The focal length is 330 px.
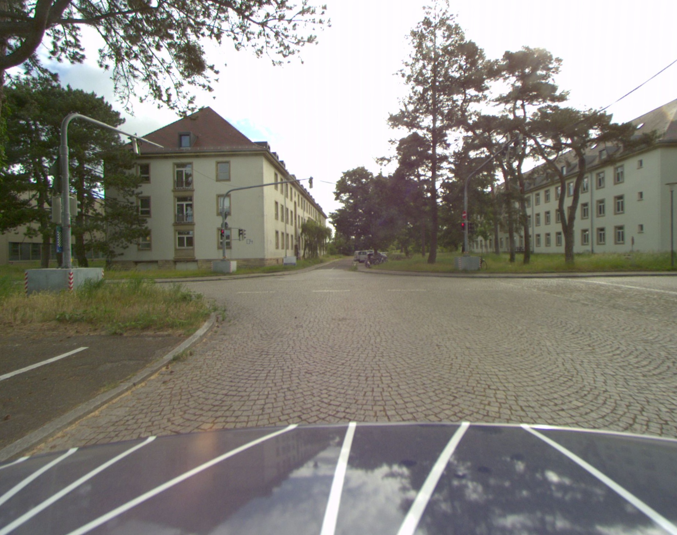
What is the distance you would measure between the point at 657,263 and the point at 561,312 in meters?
19.0

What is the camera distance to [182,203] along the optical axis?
35208 mm

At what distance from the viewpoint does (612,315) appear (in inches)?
333

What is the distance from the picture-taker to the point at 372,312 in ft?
29.6

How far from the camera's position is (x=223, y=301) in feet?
39.6

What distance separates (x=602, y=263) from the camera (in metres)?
20.9

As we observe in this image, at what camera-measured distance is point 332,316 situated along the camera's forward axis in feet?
28.7

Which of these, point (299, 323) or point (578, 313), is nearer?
point (299, 323)

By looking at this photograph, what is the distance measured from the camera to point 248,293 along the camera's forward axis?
1411 centimetres

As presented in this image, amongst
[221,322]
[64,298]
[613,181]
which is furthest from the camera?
[613,181]

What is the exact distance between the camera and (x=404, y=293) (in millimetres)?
13122

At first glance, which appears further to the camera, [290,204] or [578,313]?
[290,204]

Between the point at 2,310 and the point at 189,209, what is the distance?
31913 millimetres

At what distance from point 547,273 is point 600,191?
30062 mm

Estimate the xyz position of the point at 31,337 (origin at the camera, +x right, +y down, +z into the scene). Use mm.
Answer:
(-5691, 1294, 6532)

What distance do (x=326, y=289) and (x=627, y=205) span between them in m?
40.3

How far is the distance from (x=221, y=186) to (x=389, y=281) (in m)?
24.1

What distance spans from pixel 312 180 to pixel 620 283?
1925 cm

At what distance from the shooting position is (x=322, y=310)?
9709 millimetres

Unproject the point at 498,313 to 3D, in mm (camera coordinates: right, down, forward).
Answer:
(4223, 1224, 8686)

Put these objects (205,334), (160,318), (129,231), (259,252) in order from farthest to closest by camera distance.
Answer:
1. (259,252)
2. (129,231)
3. (160,318)
4. (205,334)

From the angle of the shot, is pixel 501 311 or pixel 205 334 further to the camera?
pixel 501 311

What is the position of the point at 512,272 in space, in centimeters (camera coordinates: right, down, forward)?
(1121, 31, 2099)
